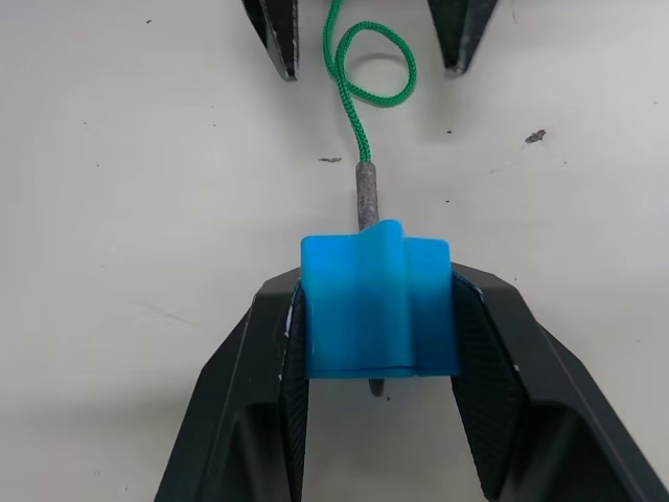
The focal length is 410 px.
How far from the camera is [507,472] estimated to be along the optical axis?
65 millimetres

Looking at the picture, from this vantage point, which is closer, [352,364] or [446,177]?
[352,364]

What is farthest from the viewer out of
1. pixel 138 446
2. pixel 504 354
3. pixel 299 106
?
pixel 299 106

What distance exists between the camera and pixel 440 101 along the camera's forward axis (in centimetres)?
12.2

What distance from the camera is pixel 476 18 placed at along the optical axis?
3.50 inches

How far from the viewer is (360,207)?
4.31 inches

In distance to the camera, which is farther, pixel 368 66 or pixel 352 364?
pixel 368 66

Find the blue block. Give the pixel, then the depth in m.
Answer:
(376,304), 0.079 m

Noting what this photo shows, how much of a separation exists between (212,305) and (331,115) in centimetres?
6.3

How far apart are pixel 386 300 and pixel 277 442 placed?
0.031 metres

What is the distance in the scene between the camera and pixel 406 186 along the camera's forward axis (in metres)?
0.112

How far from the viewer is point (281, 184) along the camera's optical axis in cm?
11.2

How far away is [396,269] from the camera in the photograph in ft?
0.260

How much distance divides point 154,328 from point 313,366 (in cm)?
4.5

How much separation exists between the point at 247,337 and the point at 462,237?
6.5cm

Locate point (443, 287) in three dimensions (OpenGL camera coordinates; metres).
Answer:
(0.022, -0.008, -0.083)

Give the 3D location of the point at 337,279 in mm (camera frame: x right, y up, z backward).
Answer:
(0, -6, -83)

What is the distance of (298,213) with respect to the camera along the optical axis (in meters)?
0.109
